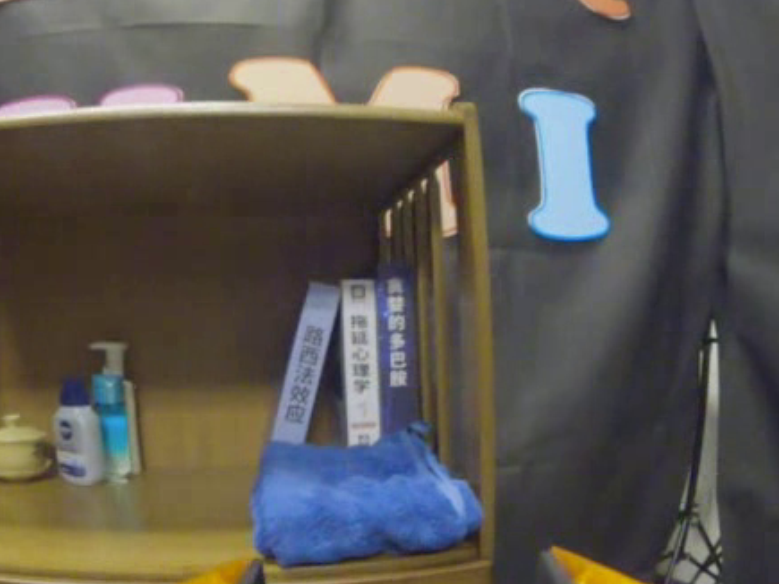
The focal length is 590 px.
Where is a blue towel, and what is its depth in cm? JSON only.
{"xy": [348, 502], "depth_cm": 40.6}
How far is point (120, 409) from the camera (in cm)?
62.5
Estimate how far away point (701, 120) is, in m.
1.04
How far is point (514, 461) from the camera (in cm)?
89.8
